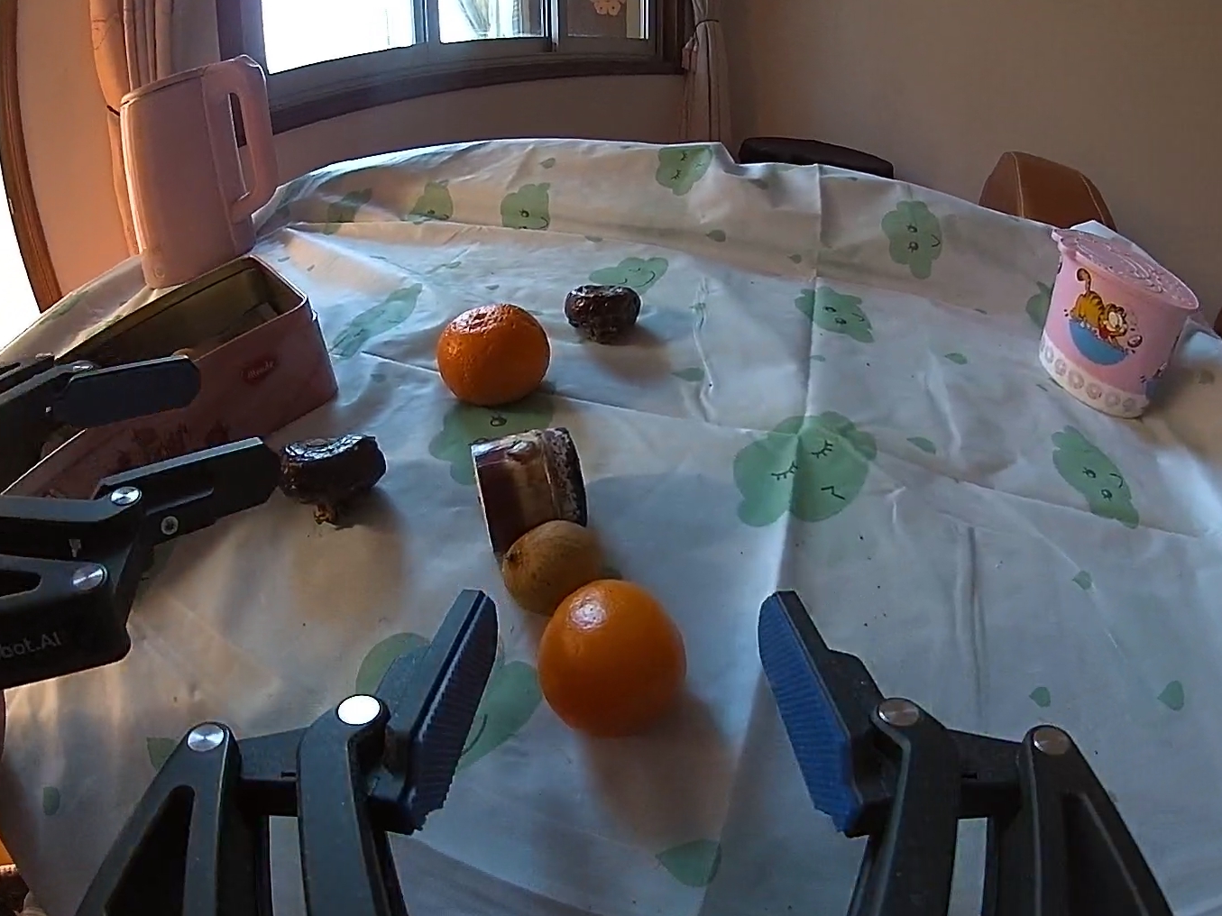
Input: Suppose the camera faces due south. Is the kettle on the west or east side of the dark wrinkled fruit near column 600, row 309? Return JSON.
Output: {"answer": "east"}
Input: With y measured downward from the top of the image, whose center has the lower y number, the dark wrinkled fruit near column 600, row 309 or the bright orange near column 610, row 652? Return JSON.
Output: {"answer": "the dark wrinkled fruit"}
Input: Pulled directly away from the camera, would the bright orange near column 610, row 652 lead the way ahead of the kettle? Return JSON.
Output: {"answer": "no"}
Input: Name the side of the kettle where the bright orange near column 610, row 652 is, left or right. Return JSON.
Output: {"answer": "right"}
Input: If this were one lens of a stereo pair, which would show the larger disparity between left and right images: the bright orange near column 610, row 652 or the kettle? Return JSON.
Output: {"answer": "the bright orange"}
